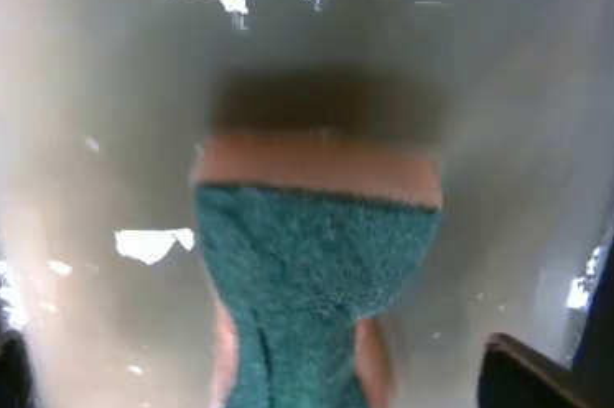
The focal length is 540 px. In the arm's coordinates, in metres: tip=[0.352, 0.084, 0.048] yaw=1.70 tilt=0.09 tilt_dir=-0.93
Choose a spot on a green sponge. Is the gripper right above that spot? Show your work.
Green sponge: at (313, 252)
Where the gripper would land: (261, 267)
Error right in the picture ≈ 0.011 m
Error up in the picture ≈ 0.006 m
Picture right, in the arm's axes = (cos(yaw), sin(yaw)) = (cos(1.70), sin(1.70)) = (-0.129, 0.992)
Picture up, in the arm's axes = (-sin(yaw), cos(yaw)) = (-0.992, -0.129)
Move = error right × picture right + error up × picture up = 0.011 × (-0.129, 0.992) + 0.006 × (-0.992, -0.129) = (-0.007, 0.010) m
New position = tip + move = (0.352, 0.084) + (-0.007, 0.010) = (0.345, 0.094) m
Length of the move = √((-0.007)² + 0.010²) = 0.012 m
Lined up (within 0.02 m)? 0.012 < 0.02, so yes
